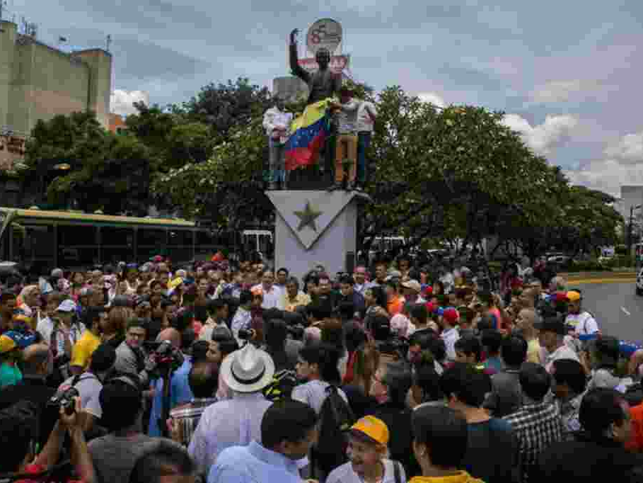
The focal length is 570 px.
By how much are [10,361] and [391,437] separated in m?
3.67

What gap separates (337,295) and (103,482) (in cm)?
615

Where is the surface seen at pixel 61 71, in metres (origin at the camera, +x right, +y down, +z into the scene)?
(-19.32, -12.63, 42.51)

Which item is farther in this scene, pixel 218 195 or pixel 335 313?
pixel 218 195

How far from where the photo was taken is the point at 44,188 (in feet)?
108

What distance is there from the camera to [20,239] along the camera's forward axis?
1783 centimetres

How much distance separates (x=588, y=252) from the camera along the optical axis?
205ft

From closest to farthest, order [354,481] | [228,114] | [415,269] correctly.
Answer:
1. [354,481]
2. [415,269]
3. [228,114]

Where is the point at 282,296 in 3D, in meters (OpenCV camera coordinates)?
(-0.67, 0.94, 9.87)

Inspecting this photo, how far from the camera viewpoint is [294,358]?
563cm

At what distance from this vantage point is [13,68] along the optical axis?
39097mm

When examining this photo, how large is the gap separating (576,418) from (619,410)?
959 mm

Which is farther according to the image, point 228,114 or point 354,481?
point 228,114

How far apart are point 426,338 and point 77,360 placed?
11.4 feet

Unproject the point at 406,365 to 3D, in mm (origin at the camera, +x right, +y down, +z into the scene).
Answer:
(646, 944, 4366)

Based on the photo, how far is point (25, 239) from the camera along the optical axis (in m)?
17.9

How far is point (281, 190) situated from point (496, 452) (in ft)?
38.6

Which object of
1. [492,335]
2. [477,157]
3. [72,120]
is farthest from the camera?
[72,120]

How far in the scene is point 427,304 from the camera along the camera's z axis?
314 inches

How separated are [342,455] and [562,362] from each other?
1884mm

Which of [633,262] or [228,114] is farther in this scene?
[633,262]

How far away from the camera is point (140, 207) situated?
30.6 metres

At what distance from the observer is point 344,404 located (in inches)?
159
